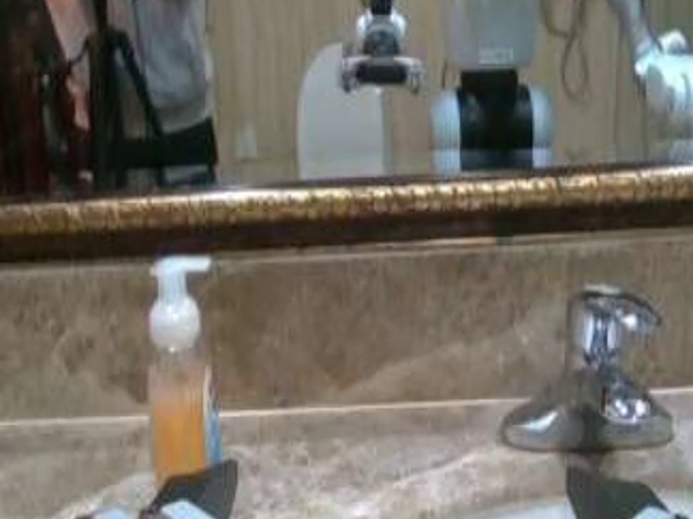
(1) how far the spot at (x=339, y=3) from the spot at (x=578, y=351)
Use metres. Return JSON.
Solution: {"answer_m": 2.028}
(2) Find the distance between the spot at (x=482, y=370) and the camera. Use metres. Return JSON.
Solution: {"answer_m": 0.549}
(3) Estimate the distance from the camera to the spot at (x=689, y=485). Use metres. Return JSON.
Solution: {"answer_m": 0.460}
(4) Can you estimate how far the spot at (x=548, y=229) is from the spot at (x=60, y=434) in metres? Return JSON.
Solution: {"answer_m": 0.407}
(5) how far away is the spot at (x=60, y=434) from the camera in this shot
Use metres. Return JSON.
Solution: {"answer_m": 0.562}
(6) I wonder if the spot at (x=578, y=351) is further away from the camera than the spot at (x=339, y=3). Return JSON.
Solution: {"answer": false}
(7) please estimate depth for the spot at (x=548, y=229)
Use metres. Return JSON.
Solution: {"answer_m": 0.527}
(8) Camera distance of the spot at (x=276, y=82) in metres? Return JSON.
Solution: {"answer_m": 2.419}
